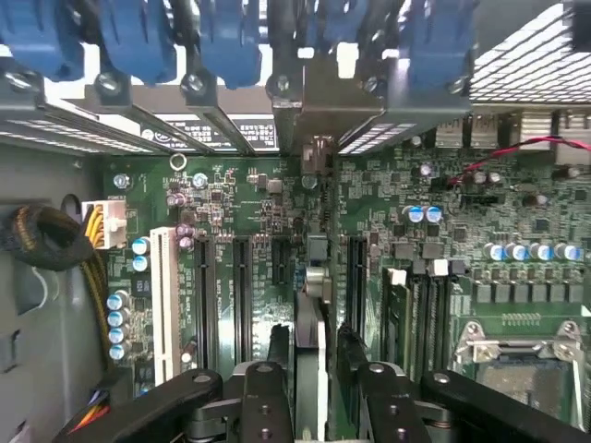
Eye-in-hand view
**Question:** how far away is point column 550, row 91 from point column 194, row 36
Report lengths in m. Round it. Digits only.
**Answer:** 0.14

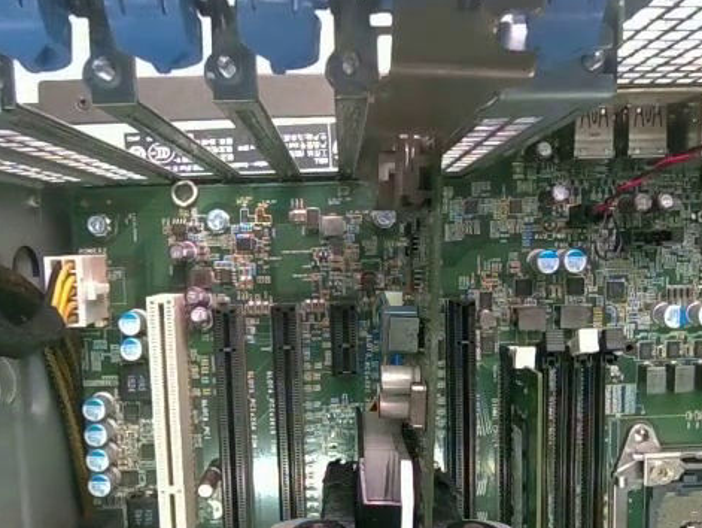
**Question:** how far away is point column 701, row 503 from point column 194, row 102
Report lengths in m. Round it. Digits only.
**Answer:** 0.22

